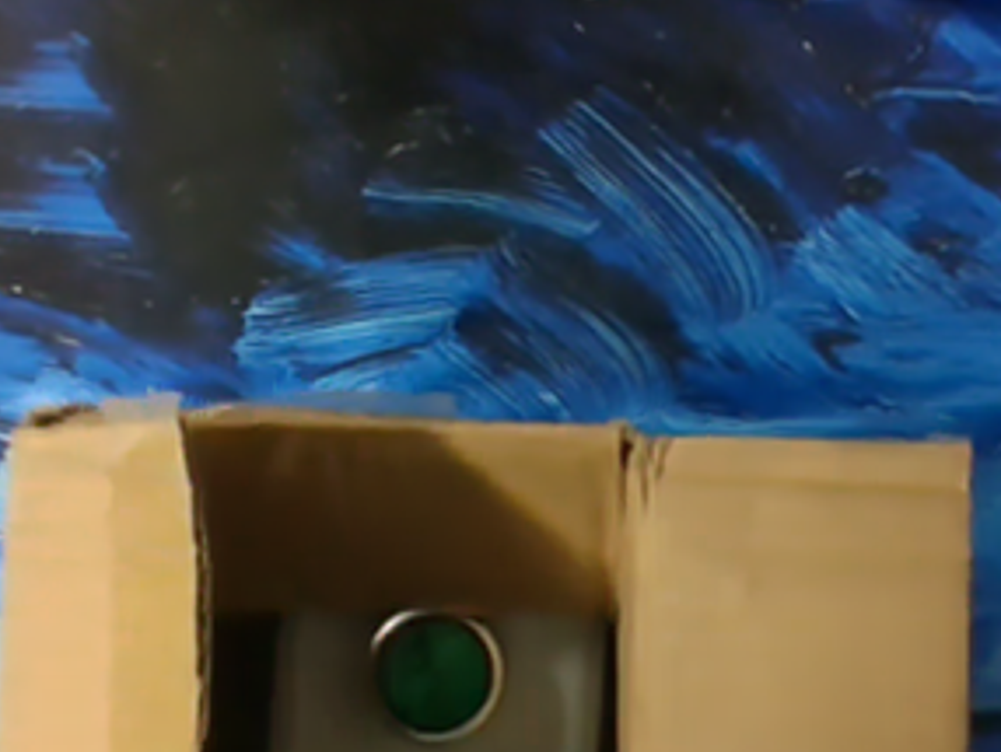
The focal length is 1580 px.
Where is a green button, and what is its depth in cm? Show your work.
Location: (435, 652)
Opposite edges: (435, 617), (435, 736)
Span in the image = 736 − 617 = 119 px
Physical span ≈ 2.5 cm
Depth = focal length × physical span / span in the image = 1580 × 2.5 / 119 = 33.2 cm
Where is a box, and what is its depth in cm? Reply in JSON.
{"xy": [768, 550], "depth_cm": 26.7}
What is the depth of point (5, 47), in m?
0.42
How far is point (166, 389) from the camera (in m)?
0.42
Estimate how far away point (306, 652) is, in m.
0.33
